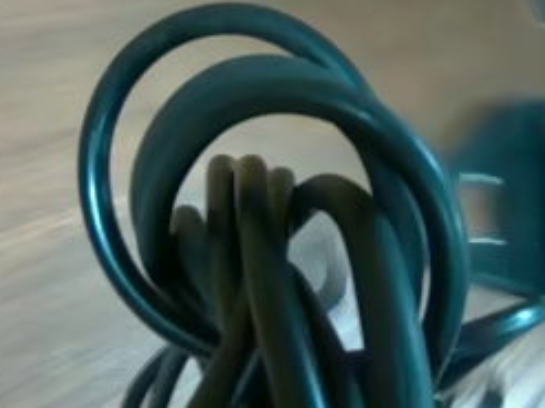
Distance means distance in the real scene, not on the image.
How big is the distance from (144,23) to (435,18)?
0.910 ft

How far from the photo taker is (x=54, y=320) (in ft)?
1.187

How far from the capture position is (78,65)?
1.385 ft

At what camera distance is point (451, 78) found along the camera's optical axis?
0.592 metres

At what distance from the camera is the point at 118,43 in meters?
0.441

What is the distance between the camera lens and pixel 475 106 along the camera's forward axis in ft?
1.860

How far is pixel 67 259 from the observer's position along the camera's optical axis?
1.238 feet

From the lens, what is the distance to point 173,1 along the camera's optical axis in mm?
475

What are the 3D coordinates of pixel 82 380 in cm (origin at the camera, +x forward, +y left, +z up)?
(35.8, 8.9, -8.4)

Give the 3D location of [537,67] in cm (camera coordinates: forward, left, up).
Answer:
(67.1, -25.9, 13.4)

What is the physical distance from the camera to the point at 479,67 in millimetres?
622

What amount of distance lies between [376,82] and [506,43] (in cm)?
19.3

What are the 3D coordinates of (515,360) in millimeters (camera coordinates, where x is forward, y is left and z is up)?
(505, -177, -114)

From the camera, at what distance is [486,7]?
0.663 meters

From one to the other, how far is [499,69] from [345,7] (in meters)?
0.172
